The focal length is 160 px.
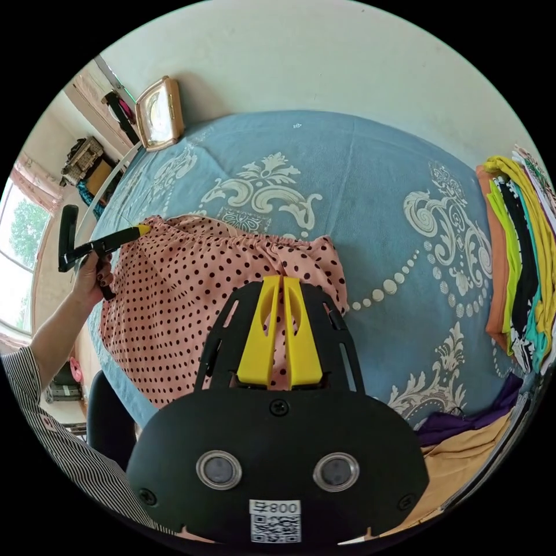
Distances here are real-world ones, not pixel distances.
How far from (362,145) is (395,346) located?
46.9 centimetres

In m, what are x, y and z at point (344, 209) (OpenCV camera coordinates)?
(0.120, -0.137, 0.274)

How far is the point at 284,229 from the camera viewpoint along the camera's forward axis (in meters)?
0.291

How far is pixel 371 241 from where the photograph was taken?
0.249 metres

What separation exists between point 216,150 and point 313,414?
26.03 inches

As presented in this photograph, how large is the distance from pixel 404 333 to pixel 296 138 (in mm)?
533

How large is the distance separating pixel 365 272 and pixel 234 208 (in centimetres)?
29.5

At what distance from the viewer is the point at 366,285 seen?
234 millimetres

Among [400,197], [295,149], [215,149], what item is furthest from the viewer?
[215,149]

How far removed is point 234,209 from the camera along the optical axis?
33.0cm

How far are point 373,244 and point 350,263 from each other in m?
0.057

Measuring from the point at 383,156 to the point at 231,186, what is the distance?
1.296ft

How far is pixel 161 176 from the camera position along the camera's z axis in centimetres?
48.5

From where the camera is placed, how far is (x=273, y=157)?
0.348 meters

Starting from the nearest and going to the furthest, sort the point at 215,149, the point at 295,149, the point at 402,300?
the point at 402,300 < the point at 295,149 < the point at 215,149

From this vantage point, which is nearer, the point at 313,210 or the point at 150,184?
the point at 313,210

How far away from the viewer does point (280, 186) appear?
1.043 ft

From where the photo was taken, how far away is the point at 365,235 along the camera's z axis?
0.254 meters

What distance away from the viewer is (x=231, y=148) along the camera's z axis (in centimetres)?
40.2

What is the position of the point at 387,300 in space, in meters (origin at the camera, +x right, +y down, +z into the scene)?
(0.167, 0.028, 0.219)

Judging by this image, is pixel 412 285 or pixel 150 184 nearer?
pixel 412 285

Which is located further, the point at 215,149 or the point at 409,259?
the point at 215,149

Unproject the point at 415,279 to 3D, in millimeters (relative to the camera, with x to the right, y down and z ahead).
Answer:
(225, -6, 215)
